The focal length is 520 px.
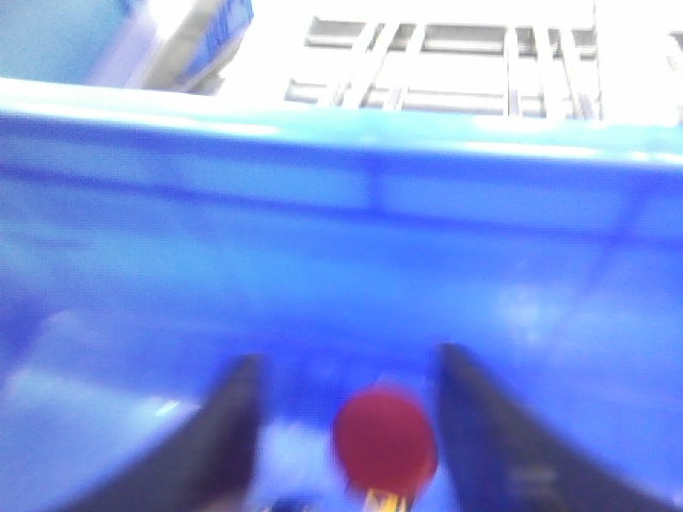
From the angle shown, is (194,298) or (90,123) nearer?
(90,123)

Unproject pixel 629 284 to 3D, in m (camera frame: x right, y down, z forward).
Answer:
(0.086, 0.012, 0.160)

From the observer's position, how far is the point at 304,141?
13.8 cm

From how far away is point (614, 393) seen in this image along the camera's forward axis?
0.228 m

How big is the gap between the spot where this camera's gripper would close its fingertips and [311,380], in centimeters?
14.6

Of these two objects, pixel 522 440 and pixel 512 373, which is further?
pixel 512 373

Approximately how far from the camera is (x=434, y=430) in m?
0.122

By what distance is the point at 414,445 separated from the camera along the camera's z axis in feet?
0.564

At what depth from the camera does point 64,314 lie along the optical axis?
0.948 feet

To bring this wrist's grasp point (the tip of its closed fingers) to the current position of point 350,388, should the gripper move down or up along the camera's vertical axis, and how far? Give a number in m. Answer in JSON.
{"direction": "down", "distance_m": 0.038}

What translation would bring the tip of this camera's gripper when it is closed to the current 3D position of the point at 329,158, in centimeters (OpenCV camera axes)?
(-0.5, -5.5, 2.3)

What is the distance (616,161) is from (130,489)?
4.65 inches

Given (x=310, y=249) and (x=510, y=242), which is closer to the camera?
(x=510, y=242)

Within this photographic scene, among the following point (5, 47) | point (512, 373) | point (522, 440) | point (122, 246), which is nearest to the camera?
point (522, 440)

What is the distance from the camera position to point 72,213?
0.198 metres

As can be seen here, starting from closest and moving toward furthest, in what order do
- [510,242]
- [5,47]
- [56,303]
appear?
[510,242] → [56,303] → [5,47]

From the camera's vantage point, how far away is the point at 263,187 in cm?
15.8

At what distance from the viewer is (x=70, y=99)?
15.4 centimetres

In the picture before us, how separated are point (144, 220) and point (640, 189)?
6.19 inches

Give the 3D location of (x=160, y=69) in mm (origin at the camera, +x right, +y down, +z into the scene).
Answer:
(-151, -143, 430)

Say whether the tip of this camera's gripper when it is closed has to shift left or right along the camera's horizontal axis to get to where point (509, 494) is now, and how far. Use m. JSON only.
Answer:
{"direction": "right", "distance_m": 0.020}

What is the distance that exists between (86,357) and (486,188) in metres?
0.234

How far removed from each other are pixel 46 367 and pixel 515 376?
0.236 metres

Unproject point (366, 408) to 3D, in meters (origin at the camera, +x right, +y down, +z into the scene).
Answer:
(0.007, 0.056, 0.180)

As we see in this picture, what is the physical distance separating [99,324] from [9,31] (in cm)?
19.2

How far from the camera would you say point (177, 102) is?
5.92 inches

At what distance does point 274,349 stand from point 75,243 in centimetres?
10.5
